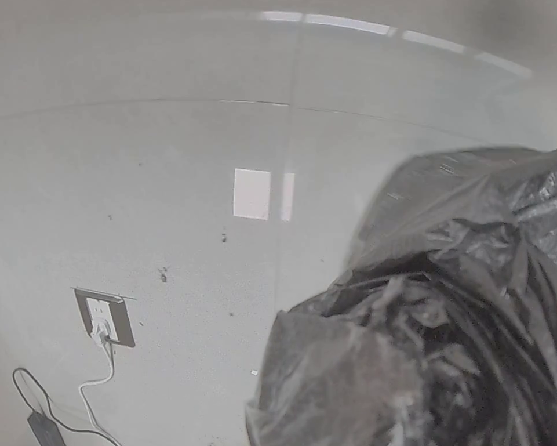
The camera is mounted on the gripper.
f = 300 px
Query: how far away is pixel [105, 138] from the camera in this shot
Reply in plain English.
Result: Pixel [105, 138] sits about 16.7 inches away.
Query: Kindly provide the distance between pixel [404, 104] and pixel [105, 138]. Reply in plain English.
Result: They're about 16.2 inches apart.
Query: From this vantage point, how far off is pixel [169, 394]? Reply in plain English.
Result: 22.5 inches, roughly.
